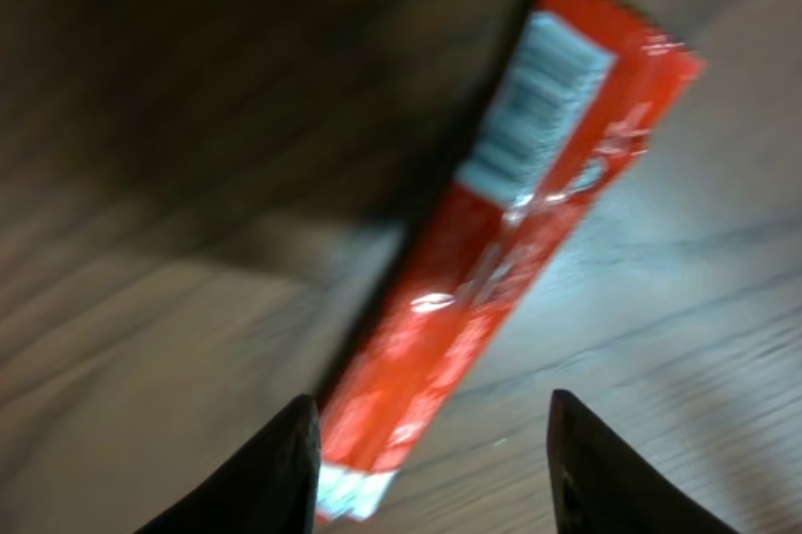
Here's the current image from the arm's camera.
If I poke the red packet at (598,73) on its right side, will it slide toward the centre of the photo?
yes
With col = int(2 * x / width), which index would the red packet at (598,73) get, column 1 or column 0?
column 1
